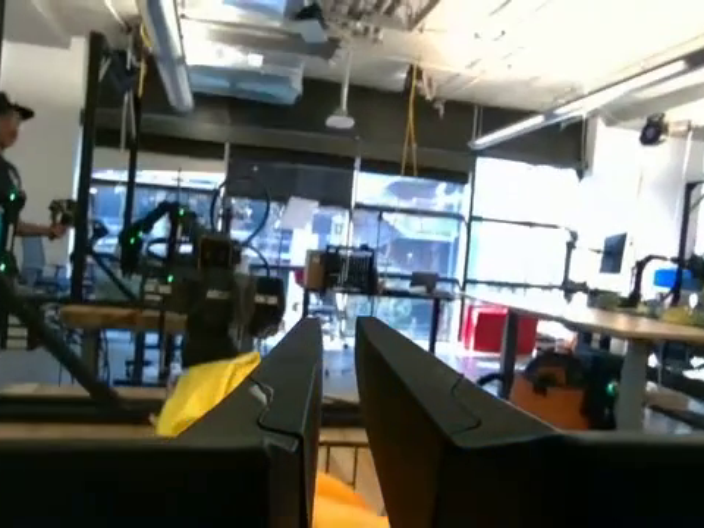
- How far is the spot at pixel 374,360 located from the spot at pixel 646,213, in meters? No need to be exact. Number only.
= 5.9
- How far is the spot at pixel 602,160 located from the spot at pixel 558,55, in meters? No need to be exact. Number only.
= 1.5
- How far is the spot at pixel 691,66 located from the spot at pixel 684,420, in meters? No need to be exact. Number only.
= 2.7
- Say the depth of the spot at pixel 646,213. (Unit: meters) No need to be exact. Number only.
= 5.1
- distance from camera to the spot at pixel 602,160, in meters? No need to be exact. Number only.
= 5.3
